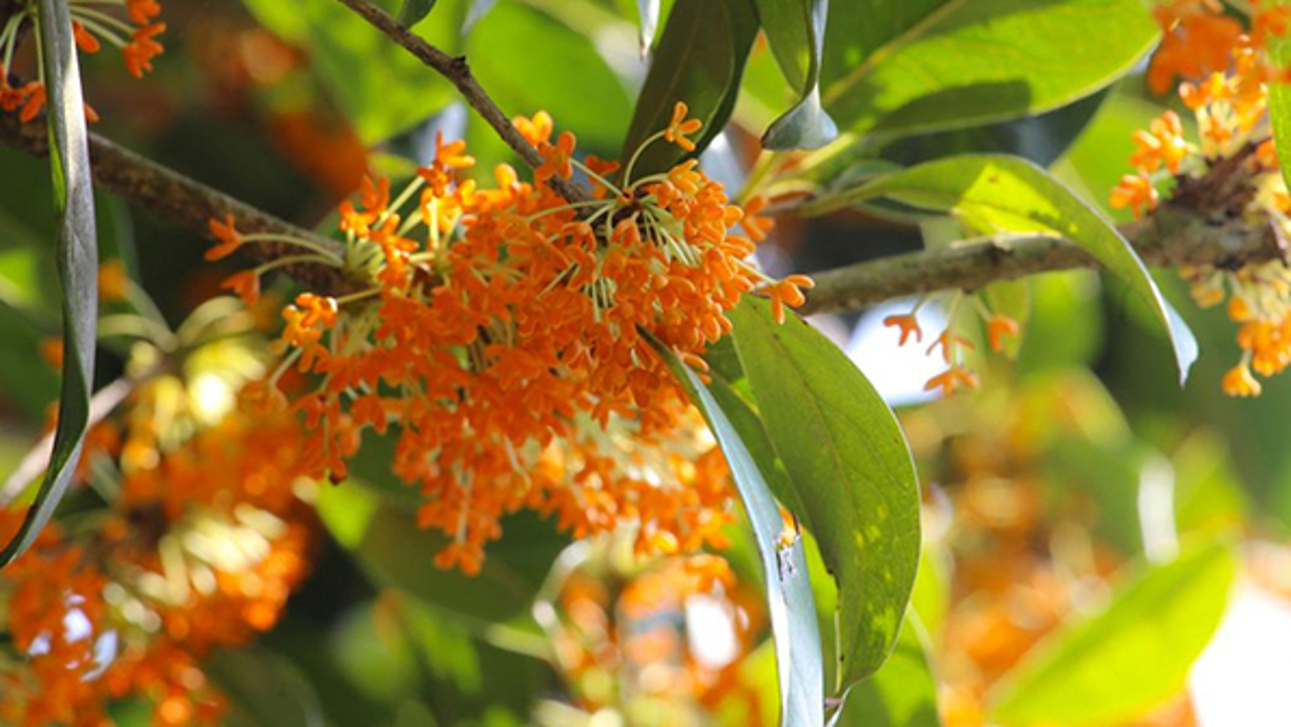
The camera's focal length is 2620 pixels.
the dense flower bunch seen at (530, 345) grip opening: 62 millimetres
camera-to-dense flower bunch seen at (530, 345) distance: 347 millimetres
